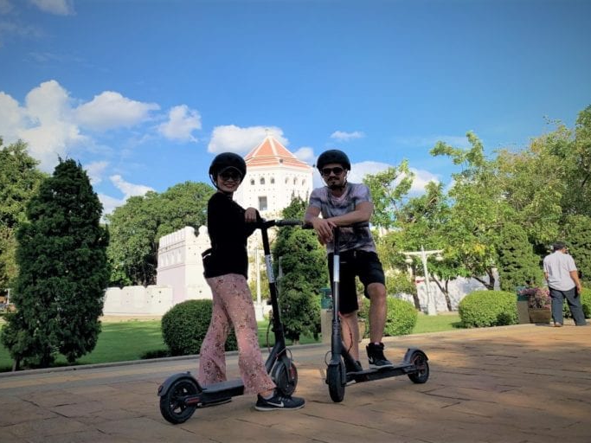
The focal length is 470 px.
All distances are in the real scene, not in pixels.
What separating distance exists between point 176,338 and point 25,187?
3454 centimetres

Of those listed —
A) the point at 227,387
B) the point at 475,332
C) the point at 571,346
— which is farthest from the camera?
the point at 475,332

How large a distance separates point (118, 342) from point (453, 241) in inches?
743

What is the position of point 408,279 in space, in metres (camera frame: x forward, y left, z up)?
(28.59, -6.91, -3.52)

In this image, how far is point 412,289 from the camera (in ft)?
90.6

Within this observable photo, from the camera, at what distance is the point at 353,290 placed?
3775mm

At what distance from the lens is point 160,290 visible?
37366 mm

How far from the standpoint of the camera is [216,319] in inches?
127

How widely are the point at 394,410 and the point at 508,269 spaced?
17.7 m

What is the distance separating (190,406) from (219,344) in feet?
1.59

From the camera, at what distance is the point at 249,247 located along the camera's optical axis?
44228 millimetres

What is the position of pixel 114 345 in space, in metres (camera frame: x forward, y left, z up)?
(11.98, 4.69, -3.22)

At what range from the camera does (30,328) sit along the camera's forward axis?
7.19 metres

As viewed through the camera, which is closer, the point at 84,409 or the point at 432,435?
the point at 432,435

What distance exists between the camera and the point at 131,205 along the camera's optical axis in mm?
58035

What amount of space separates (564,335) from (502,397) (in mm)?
5569

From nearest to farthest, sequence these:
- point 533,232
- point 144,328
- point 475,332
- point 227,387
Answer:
point 227,387 → point 475,332 → point 144,328 → point 533,232

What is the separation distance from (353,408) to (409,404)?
1.27 feet

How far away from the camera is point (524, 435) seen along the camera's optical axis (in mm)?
2263

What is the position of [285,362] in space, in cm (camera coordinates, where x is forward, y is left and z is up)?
(330, 7, -100)

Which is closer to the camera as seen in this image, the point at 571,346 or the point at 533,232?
the point at 571,346

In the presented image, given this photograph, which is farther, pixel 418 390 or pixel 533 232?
pixel 533 232

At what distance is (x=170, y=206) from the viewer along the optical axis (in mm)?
57024
